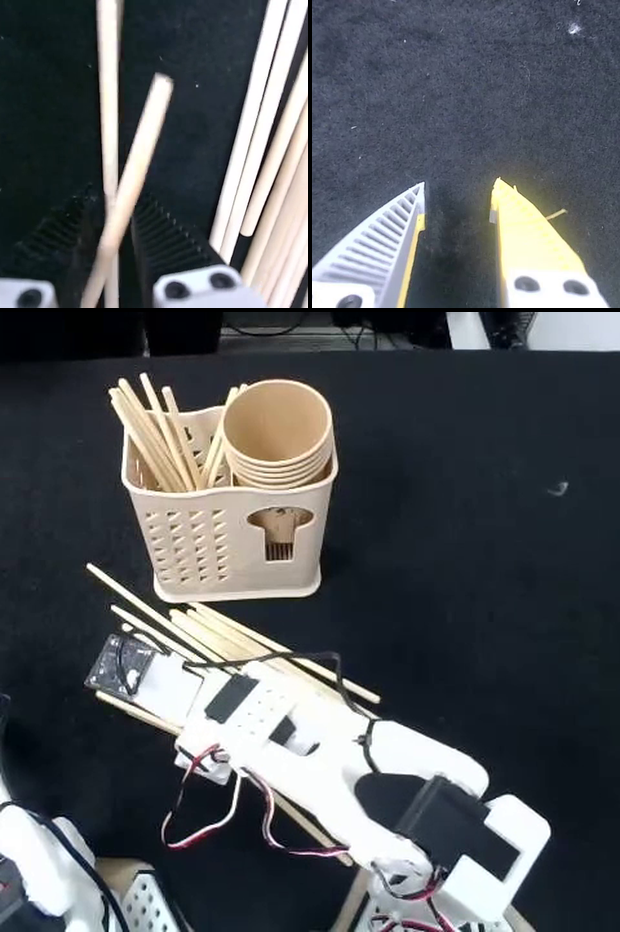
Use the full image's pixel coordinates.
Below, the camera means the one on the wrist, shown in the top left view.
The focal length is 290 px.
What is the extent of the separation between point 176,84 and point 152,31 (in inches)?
0.86

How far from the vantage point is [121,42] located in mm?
108

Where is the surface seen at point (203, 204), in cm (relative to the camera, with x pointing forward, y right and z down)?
(12.8, 2.2, 2.2)

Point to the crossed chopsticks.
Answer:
[136,157]

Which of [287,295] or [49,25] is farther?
[287,295]

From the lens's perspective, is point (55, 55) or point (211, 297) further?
point (55, 55)

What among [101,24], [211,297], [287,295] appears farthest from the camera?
[287,295]

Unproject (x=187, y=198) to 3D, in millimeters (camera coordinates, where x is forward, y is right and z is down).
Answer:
(127, 15, 19)

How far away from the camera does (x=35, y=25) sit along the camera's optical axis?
4.16 inches

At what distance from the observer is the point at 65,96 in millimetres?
112

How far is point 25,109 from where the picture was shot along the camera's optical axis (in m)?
0.112

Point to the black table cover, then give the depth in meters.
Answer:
(7,96), 0.111 meters

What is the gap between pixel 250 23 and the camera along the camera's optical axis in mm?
109

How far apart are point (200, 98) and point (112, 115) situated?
0.115ft

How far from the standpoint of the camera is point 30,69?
0.358 ft

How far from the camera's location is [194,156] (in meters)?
0.121

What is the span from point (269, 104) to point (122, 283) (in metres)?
0.103

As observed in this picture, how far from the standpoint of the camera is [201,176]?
124 millimetres

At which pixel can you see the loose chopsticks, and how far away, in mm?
[279,141], 120 mm

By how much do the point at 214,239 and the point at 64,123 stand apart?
82mm
